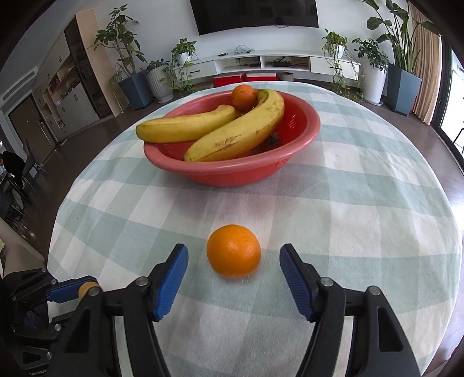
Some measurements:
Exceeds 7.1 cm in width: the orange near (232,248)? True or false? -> false
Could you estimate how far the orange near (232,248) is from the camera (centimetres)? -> 11.2
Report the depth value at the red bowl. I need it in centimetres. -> 18.6
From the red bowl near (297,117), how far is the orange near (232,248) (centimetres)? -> 16.9
